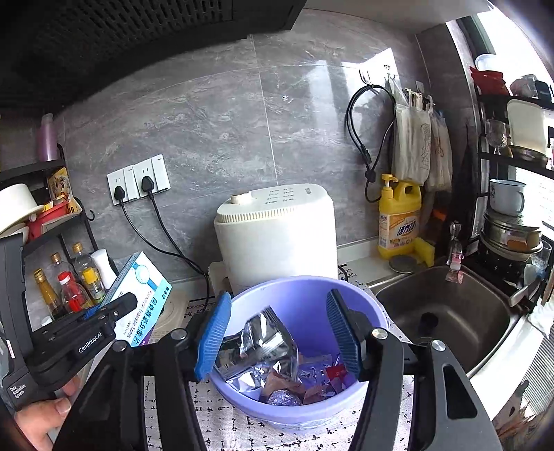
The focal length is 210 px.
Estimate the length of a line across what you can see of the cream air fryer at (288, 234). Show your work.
Physical span ≈ 18.5 cm
Edges: (219, 246), (334, 227)
Span in the image = √((334 − 219)² + (246 − 227)²) = 117 px
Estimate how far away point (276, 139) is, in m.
0.469
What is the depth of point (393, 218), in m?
0.510
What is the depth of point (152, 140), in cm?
41.0
